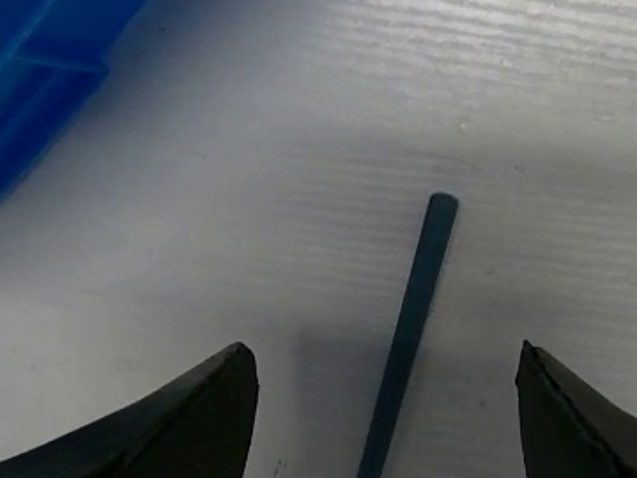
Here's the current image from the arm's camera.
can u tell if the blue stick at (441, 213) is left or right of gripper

From what I can see, right.

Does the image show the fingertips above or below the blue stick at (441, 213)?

The fingertips appear below the blue stick at (441, 213) in the image.

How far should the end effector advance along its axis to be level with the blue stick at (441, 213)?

It's 3.6 cm.

